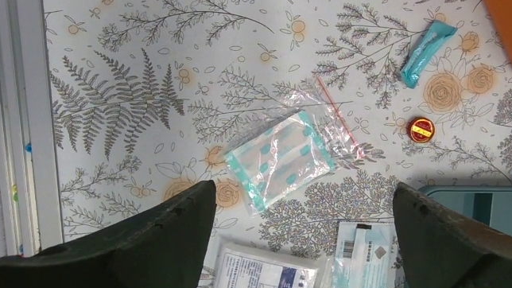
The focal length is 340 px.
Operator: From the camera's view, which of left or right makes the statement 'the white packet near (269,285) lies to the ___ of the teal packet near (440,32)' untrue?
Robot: right
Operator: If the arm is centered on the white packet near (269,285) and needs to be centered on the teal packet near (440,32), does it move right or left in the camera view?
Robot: right
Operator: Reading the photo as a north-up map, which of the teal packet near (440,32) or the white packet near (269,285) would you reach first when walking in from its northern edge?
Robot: the teal packet
